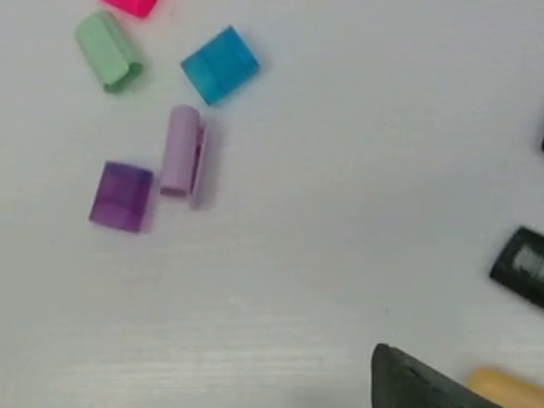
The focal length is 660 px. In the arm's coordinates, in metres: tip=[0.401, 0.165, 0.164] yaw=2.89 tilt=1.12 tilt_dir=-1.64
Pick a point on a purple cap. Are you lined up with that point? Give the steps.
Purple cap: at (124, 187)
Spot straight below the gripper: (316, 392)
Error right in the picture: about -0.082 m
Error up in the picture: about 0.098 m
Picture right, in the arm's axes = (cos(yaw), sin(yaw)) = (cos(2.89), sin(2.89)) = (-0.969, 0.249)
Picture up, in the arm's axes = (-sin(yaw), cos(yaw)) = (-0.249, -0.969)
Move = error right * picture right + error up * picture up = -0.082 * (-0.969, 0.249) + 0.098 * (-0.249, -0.969) = (0.055, -0.115) m
Target = tip + move = (0.401, 0.165) + (0.055, -0.115) = (0.456, 0.050) m
Distance to move = sqrt(0.055^2 + (-0.115)^2) = 0.127 m
Lined up (within 0.02 m)? 0.127 >= 0.02, so no
